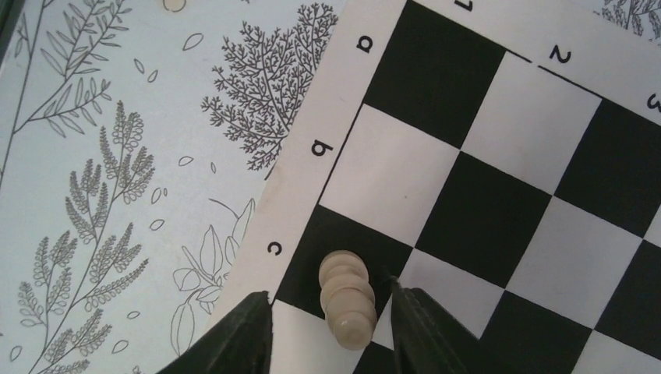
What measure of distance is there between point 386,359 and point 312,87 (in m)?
0.100

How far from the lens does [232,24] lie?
111 mm

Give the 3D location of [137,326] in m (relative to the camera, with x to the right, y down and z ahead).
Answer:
(-0.070, 0.049, 0.120)

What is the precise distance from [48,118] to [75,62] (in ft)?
0.069

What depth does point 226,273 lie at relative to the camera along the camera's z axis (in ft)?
0.389

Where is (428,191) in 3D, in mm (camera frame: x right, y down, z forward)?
(33, 0, 116)

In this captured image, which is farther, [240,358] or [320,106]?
[320,106]

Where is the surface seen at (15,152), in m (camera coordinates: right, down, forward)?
(-0.109, -0.013, 0.114)

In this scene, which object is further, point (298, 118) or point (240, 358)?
point (298, 118)

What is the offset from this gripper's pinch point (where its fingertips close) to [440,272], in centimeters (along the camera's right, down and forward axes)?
(3.6, -0.5, 2.3)

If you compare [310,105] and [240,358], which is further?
[310,105]

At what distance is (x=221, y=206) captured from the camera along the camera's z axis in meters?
0.116

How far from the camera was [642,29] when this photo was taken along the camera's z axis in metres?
0.113

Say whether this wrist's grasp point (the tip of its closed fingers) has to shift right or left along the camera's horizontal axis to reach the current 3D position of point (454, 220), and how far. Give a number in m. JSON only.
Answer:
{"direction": "right", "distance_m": 0.041}

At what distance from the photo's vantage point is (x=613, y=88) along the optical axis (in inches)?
4.46

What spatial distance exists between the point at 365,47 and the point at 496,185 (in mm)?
65

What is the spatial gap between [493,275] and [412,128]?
6.0 cm

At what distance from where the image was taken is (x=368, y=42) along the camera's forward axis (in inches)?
4.36

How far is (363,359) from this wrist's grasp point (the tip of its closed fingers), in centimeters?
3.9

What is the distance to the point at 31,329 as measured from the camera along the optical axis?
4.70 inches

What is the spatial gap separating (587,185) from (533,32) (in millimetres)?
56

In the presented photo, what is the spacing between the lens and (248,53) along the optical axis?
4.39 inches

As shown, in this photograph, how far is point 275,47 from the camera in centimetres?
11.2

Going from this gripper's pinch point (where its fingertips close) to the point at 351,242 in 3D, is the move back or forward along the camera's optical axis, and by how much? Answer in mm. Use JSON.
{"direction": "forward", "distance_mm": 22}

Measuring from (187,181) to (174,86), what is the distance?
3.2 centimetres
